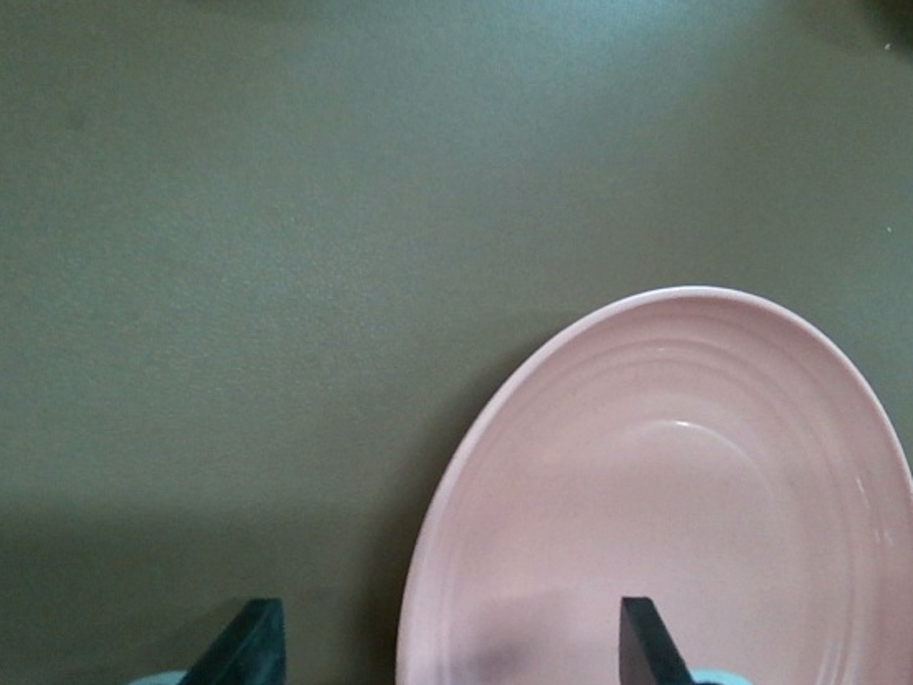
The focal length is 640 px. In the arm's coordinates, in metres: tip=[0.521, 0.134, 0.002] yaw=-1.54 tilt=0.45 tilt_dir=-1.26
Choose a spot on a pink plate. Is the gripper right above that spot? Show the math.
Pink plate: at (667, 500)
Going straight down, the gripper lands at: (451, 616)
Offset right in the image ≈ 0.080 m
Offset up in the image ≈ 0.022 m
Image right, in the arm's axes = (cos(yaw), sin(yaw)) = (cos(-1.54), sin(-1.54)) = (0.031, -1.000)
Image up, in the arm's axes = (-sin(yaw), cos(yaw)) = (1.000, 0.031)
Move = offset right × image right + offset up × image up = 0.080 × (0.031, -1.000) + 0.022 × (1.000, 0.031) = (0.024, -0.079) m
Target = tip + move = (0.521, 0.134) + (0.024, -0.079) = (0.545, 0.055) m
Distance to move = √(0.024² + (-0.079)²) = 0.083 m
Lined up (within 0.02 m)? 0.083 ≥ 0.02, so no
